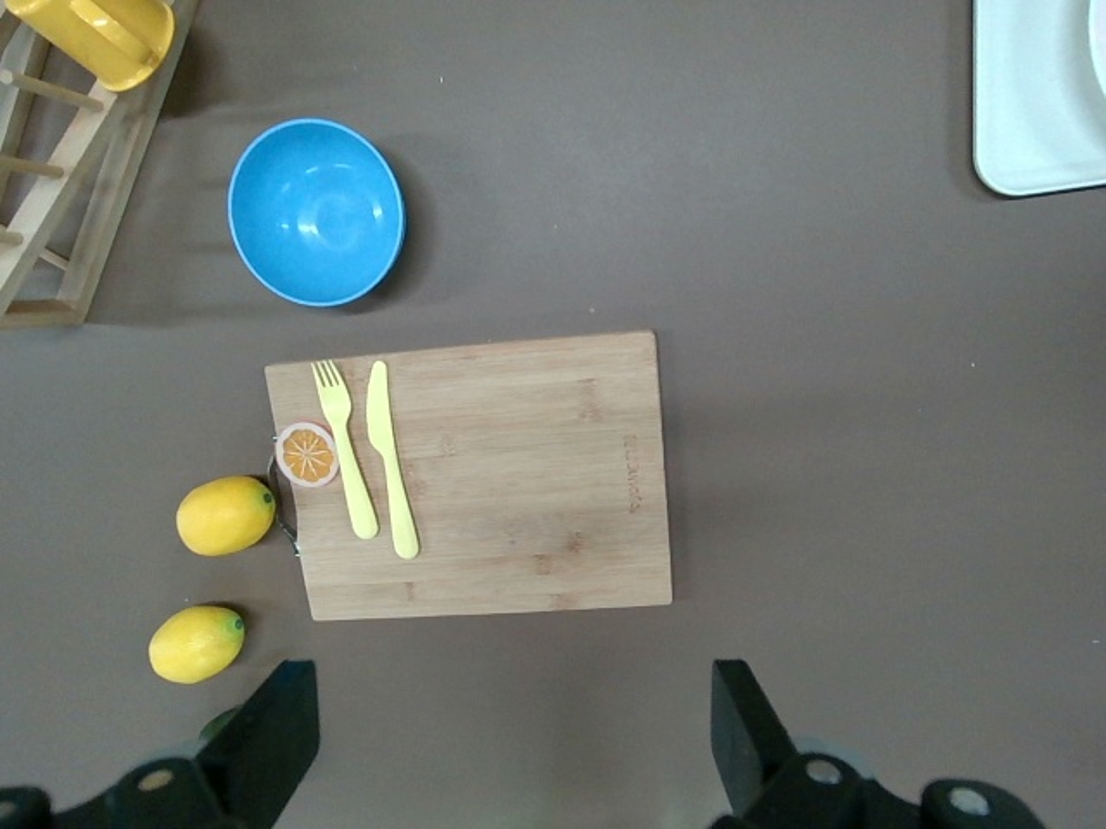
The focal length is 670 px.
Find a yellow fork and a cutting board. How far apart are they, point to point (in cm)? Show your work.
Yellow fork: pixel (343, 449), depth ≈ 57.3 cm
Cutting board: pixel (476, 475), depth ≈ 57.6 cm
Gap in the image plane ≈ 11.6 cm
Depth gap = 57.6 − 57.3 = 0.3 cm
Distance = √(gap in the image plane² + depth gap²) = √(11.6² + 0.3²) = 11.6 cm
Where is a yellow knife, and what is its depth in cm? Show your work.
Location: (393, 460)
Edges: (371, 367), (406, 558)
Span in the image = √((406 − 371)² + (558 − 367)²) = 194 px
Actual span ≈ 17.0 cm
Distance = focal length × actual span / span in the image = 670 × 17.0 / 194 = 58.7 cm
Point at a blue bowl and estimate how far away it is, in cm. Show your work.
Location: (315, 211)
Edges: (316, 118), (316, 306)
Span in the image = 306 − 118 = 188 px
Actual span ≈ 13.8 cm
Distance = focal length × actual span / span in the image = 670 × 13.8 / 188 = 49.2 cm
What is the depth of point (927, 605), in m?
0.577
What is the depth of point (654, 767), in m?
0.632
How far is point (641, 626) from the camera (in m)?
0.602
